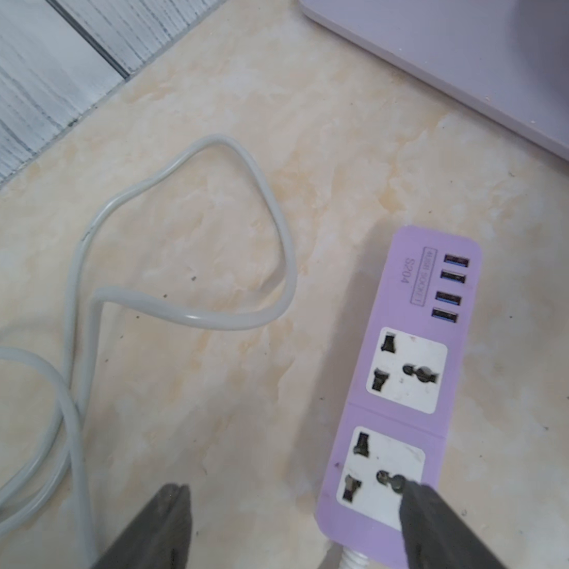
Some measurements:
> Please report the distance between the lens and the short lilac power strip seen at (388, 448).
14.9cm
> Length of the short lilac power strip seen at (388, 448)?
14.3cm
